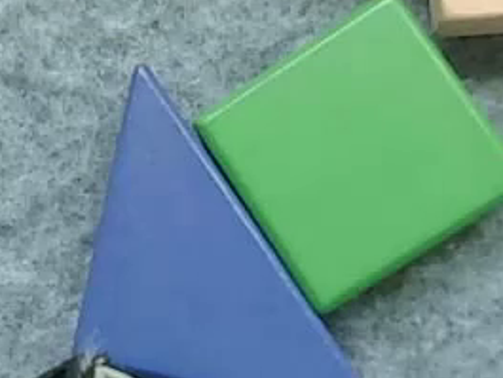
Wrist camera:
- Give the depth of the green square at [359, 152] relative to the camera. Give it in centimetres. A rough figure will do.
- 12 centimetres, roughly.
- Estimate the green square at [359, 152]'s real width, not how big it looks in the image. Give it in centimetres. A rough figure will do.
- Approximately 3 centimetres.
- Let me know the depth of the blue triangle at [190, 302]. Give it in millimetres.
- Looks like 126 millimetres.
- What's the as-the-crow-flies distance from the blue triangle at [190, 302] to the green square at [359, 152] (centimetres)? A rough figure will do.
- Straight line: 3 centimetres.
